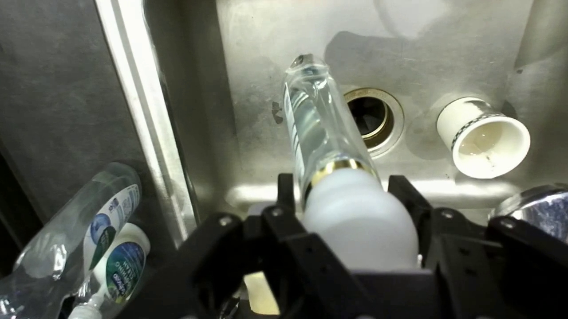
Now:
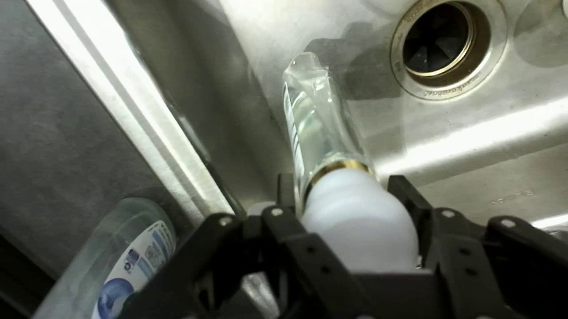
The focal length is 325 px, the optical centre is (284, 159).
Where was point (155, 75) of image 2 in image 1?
[167, 92]
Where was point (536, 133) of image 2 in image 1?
hidden
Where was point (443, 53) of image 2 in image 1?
[365, 125]
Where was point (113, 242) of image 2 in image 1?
[104, 191]
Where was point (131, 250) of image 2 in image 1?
[115, 199]
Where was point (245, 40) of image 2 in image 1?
[232, 75]
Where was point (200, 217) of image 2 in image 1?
[164, 190]
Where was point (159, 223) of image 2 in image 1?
[135, 186]
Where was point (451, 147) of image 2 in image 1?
hidden
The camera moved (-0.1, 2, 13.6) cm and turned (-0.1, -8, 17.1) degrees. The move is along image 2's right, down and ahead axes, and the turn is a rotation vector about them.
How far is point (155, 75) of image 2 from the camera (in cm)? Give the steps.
Same point in image 1: (167, 92)
Lens distortion: small
Without the rotation = (167, 92) rotated by (0.1, 8, -17.1) degrees = (202, 124)
Parallax in y = 124 - 75 = 49 px
Pixels from centre = 124 - 159 = -35 px
Depth = (focal length * move down - pixels from centre * move ahead) / parallax = (325 * 2 - (-35) * 13.6) / 49 = (650 - (-476)) / 49 = 1126 / 49 = 23.0 cm
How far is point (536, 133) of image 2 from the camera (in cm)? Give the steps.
Same point in image 1: hidden, so can't triangulate
Depth by eye ≈ 35.4 cm
